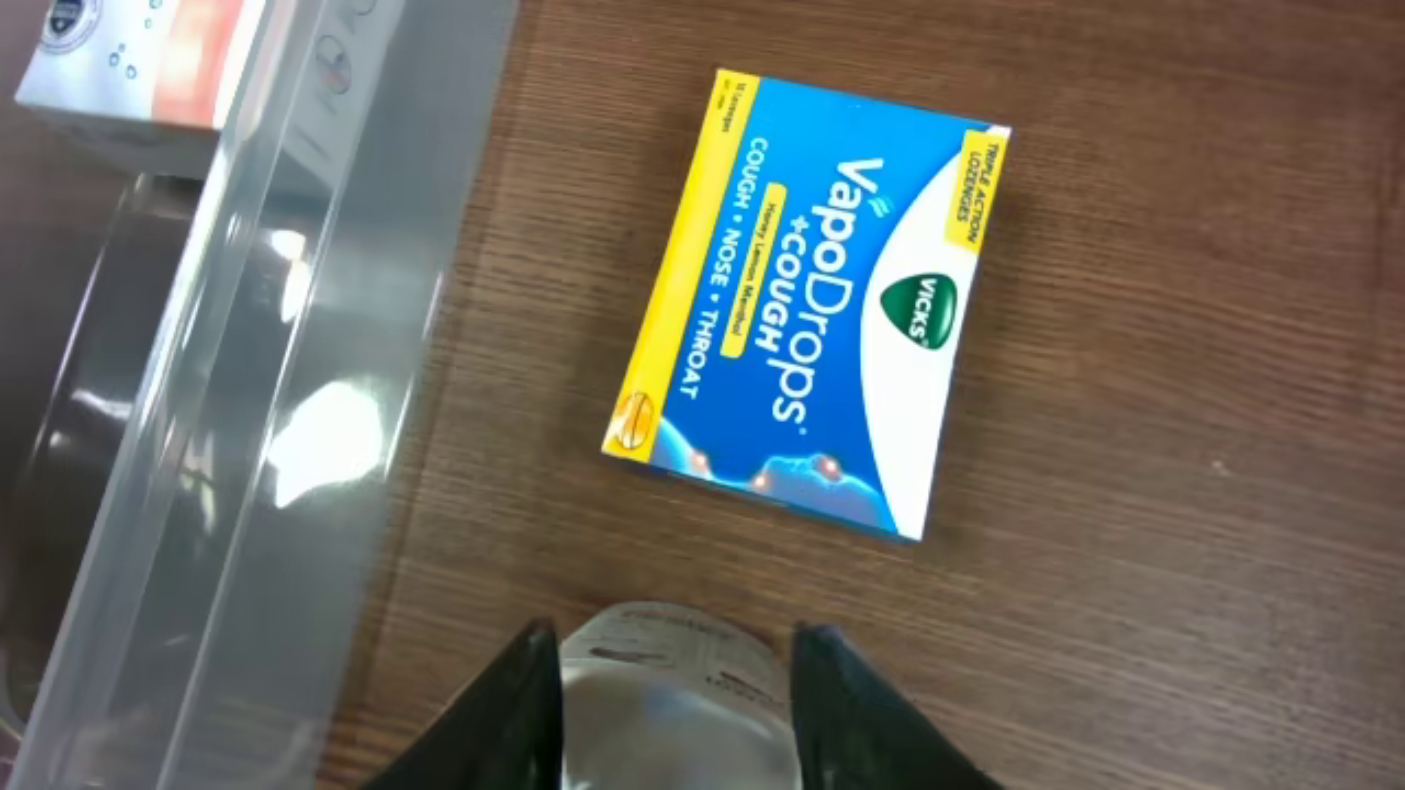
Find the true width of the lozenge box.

76 millimetres

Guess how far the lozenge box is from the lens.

175 millimetres

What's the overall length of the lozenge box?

108 millimetres

